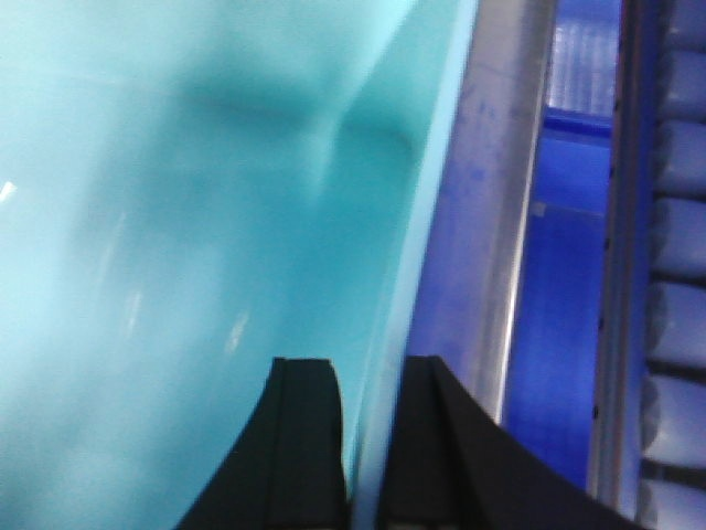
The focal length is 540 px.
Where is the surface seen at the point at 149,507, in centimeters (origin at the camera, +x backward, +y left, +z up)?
(-20.2, 7.4, -9.5)

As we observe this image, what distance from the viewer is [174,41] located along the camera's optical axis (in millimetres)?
217

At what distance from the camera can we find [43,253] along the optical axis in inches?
8.27

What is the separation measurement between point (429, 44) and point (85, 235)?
0.478ft

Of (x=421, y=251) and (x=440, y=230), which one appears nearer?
(x=421, y=251)

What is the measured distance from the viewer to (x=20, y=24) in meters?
0.222

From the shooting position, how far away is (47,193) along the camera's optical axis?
216 mm

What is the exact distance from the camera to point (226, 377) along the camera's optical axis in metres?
0.207

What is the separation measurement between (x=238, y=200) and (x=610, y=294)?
145 mm

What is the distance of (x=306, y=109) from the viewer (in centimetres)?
22.5

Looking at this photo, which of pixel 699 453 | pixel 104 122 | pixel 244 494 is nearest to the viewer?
pixel 244 494

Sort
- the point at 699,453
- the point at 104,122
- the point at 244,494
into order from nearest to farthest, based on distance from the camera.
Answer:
the point at 244,494 → the point at 699,453 → the point at 104,122

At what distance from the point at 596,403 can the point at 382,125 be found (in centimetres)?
14.3

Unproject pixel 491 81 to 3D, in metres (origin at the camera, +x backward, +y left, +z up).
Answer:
(-0.232, -0.059, 0.072)

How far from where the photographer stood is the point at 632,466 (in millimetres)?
183

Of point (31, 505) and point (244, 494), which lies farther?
point (31, 505)

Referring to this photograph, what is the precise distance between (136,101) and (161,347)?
0.339 ft

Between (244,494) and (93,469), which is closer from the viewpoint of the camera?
(244,494)

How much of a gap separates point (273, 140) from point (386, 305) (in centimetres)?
12.7

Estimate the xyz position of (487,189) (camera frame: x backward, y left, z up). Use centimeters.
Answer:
(-21.8, -5.4, 2.4)

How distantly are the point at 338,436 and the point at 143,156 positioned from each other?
0.165 metres

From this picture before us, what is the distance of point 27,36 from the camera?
0.740 feet

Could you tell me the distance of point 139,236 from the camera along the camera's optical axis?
21.1 cm
